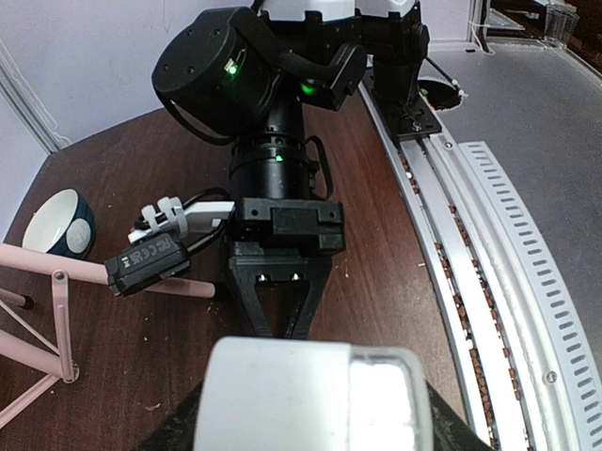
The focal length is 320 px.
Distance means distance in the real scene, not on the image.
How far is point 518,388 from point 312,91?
284 mm

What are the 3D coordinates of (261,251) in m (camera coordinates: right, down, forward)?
(-0.028, 0.010, 0.186)

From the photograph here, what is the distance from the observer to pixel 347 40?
0.687 ft

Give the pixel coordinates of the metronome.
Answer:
[310,395]

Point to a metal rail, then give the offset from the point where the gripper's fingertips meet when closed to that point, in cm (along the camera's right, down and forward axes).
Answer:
[489, 235], offset (17.3, -5.3, 18.0)

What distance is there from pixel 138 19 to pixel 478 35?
665mm

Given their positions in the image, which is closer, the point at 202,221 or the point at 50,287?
the point at 202,221

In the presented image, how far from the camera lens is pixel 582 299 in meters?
0.216

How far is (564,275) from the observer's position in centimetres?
23.3

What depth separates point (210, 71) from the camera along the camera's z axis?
5.57 inches

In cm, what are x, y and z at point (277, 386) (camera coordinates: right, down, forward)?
(-0.7, 3.5, 6.7)

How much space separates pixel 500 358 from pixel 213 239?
0.780 feet

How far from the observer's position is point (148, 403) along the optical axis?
9.20 inches

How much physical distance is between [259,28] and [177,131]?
0.367 meters

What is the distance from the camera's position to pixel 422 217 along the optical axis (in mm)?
301

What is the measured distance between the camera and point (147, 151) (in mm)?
455

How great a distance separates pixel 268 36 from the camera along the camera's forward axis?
16.9 cm

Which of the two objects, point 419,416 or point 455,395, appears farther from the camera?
point 455,395

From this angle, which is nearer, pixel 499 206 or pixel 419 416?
pixel 419 416

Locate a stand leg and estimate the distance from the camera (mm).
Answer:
(39,261), 148 mm
